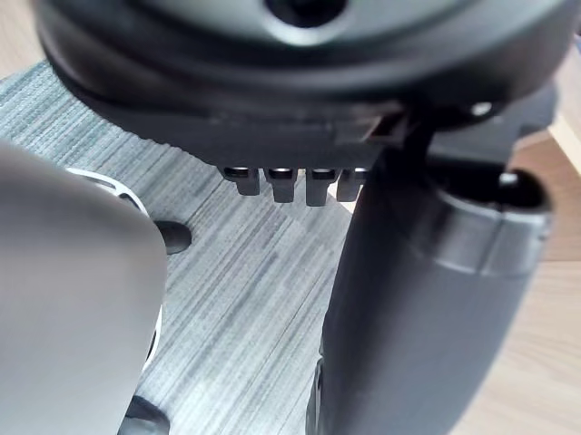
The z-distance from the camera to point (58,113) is 49.6 cm.
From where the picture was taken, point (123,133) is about 53.4 cm away.
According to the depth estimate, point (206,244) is 58.4 cm from the camera.
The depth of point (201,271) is 57.8 cm.
